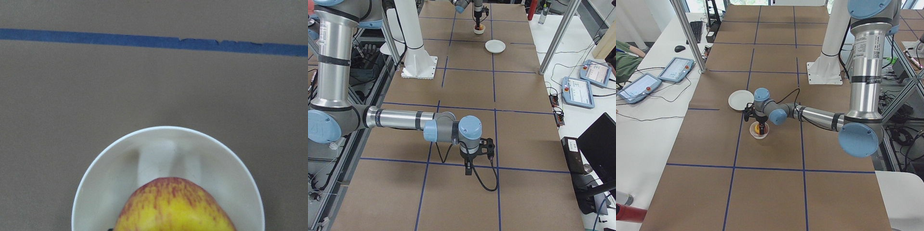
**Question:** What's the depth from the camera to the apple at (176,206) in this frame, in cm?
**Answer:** 13.1 cm.

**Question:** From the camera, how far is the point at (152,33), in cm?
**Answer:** 18.6 cm.

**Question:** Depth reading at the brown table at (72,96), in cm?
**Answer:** 18.7 cm.

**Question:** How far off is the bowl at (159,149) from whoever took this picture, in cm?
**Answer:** 16.9 cm.

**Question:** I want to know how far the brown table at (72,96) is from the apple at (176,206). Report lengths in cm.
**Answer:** 12.1 cm.

